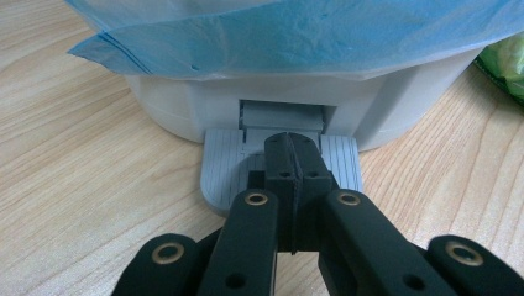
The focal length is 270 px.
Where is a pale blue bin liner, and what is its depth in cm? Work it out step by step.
Position in the image: (297, 37)
Edges: (83, 41), (504, 38)
Size in the image = sqrt((504 - 83)**2 + (41 - 38)**2) = 421 px
Real size ~ 11.4 cm
Distance = focal length * real size / size in the image = 270 * 11.4 / 421 = 7.3 cm
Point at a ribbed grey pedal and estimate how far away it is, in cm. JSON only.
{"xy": [224, 173], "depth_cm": 11.1}
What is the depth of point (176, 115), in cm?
11.3
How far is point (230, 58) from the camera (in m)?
0.08
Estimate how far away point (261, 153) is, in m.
0.11
